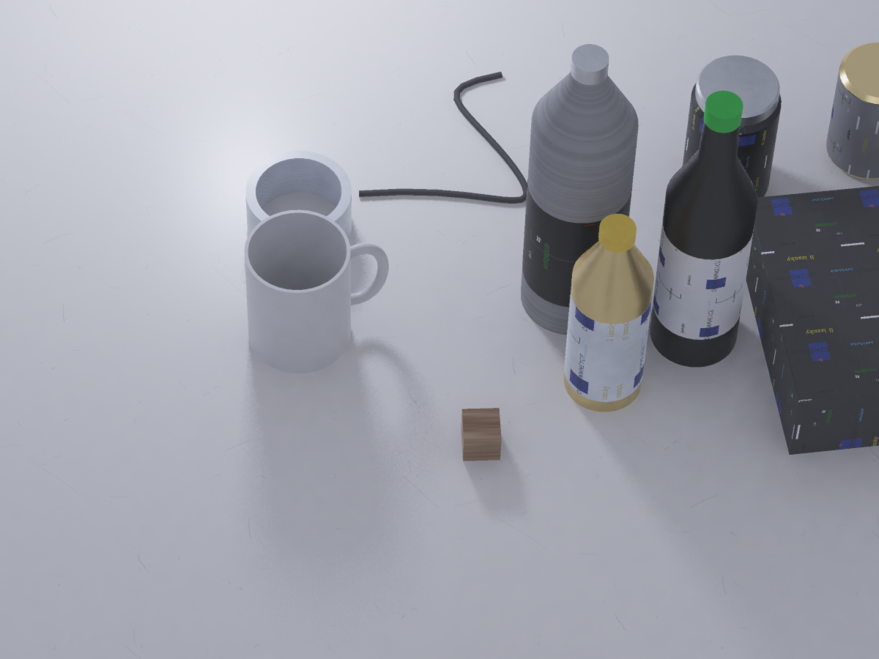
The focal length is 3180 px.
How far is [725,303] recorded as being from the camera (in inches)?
105.80

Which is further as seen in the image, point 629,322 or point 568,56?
point 568,56

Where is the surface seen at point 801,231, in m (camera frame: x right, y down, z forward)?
(0.312, -0.084, 2.745)

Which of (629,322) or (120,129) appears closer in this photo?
(629,322)

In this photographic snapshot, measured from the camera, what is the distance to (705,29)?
9.810ft

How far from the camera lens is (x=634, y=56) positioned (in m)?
2.968

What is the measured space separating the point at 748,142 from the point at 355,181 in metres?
0.359

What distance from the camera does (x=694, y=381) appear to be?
8.998 ft

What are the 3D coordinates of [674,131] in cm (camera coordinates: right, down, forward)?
(21.6, -18.1, 291.3)

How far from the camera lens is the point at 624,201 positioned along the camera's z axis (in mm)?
2654

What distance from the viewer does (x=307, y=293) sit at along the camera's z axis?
8.700ft

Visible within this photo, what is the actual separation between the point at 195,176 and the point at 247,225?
0.085 meters

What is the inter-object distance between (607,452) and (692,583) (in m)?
0.146

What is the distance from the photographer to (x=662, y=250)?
2.667m

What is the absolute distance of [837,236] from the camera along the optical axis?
107.96 inches

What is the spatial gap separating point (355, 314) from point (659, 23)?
0.448 meters
